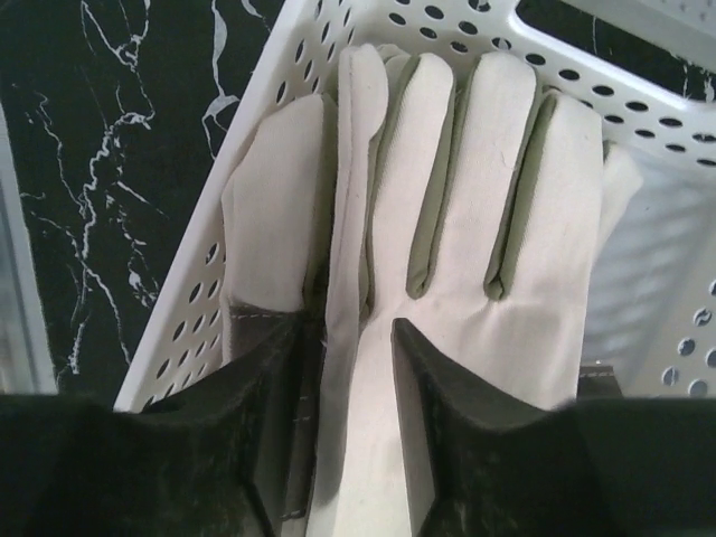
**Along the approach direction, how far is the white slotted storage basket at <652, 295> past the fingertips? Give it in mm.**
47 millimetres.

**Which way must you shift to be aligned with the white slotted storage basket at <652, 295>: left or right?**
Right.

